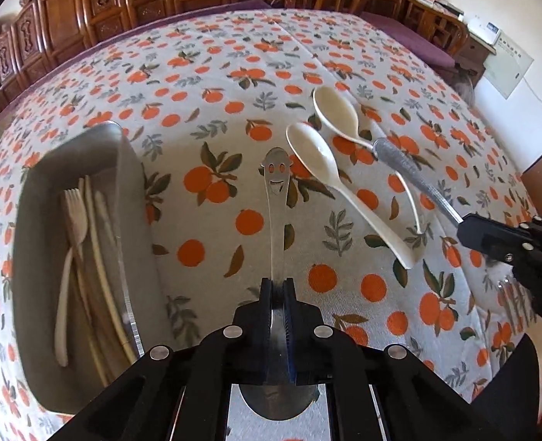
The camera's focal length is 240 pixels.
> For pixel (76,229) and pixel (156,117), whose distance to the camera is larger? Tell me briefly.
Pixel (156,117), by depth.
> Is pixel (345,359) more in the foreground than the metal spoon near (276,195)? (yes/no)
Yes.
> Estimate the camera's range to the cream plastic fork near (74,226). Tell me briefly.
The cream plastic fork near (74,226) sits about 15.6 centimetres away.
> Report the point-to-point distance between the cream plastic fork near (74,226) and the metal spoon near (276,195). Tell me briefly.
17.9 centimetres or so.
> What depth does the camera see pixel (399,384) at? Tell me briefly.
Estimated at 4.9 centimetres.
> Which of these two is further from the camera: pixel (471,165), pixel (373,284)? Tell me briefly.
Pixel (471,165) is the farther one.
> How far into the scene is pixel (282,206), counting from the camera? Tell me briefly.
That's 15.3 centimetres.
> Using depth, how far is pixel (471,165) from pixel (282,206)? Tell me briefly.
My estimate is 28.3 centimetres.
